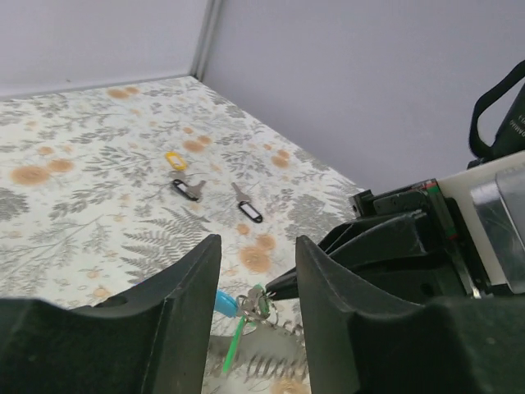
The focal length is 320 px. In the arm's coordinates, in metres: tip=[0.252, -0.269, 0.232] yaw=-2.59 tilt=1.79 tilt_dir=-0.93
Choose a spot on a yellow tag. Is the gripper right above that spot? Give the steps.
Yellow tag: pixel (174, 158)
Spot straight below the gripper: below the image
Error right in the image ≈ -0.078 m
Error up in the image ≈ 0.368 m
Image right, in the arm's axes = (cos(yaw), sin(yaw)) = (cos(-2.59), sin(-2.59)) = (-0.852, -0.524)
Image up, in the arm's axes = (-sin(yaw), cos(yaw)) = (0.524, -0.852)
Move = error right · image right + error up · image up = -0.078 · (-0.852, -0.524) + 0.368 · (0.524, -0.852) = (0.259, -0.273) m
Goal = tip + move = (0.252, -0.269) + (0.259, -0.273) = (0.511, -0.542) m
Length of the move = √(0.259² + (-0.273)²) = 0.376 m
Lined up (within 0.02 m)? 0.376 ≥ 0.02, so no
